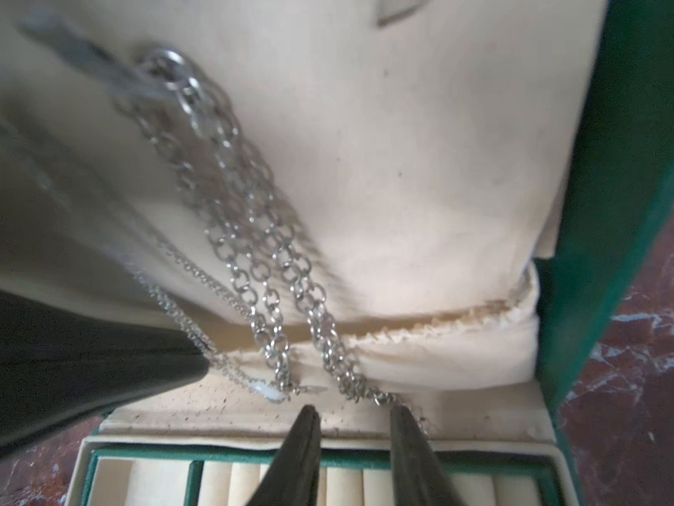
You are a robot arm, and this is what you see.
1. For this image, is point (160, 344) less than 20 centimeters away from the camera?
yes
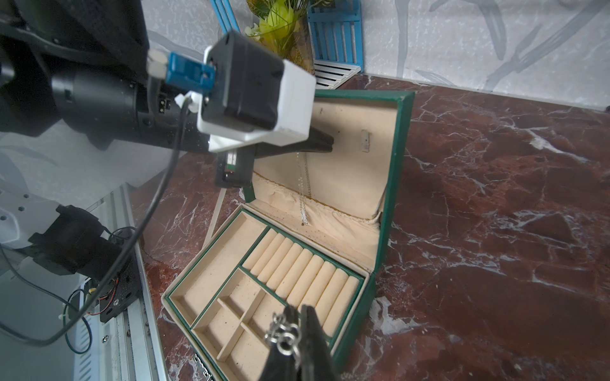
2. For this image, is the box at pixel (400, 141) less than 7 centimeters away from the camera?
no
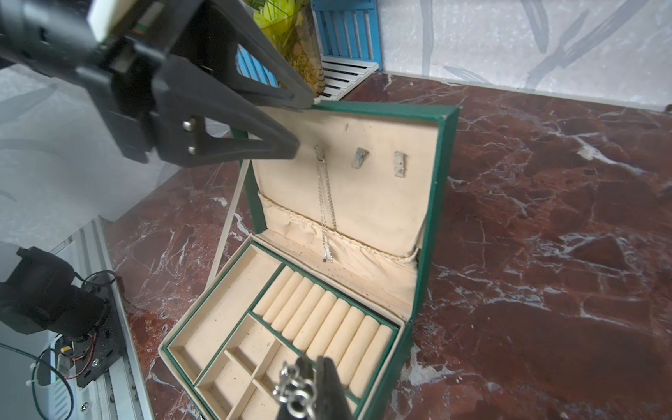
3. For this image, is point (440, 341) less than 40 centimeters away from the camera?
yes
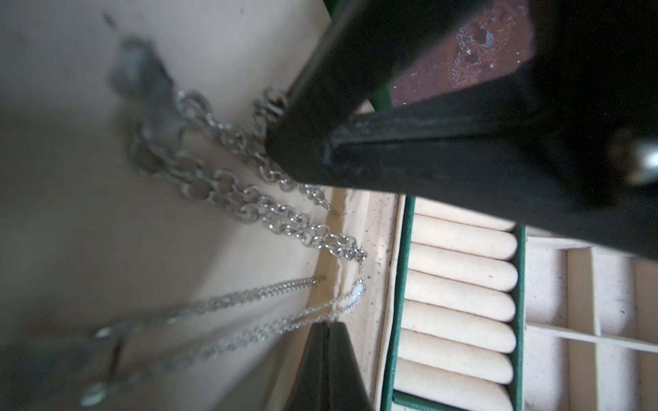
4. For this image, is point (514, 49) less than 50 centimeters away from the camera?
yes
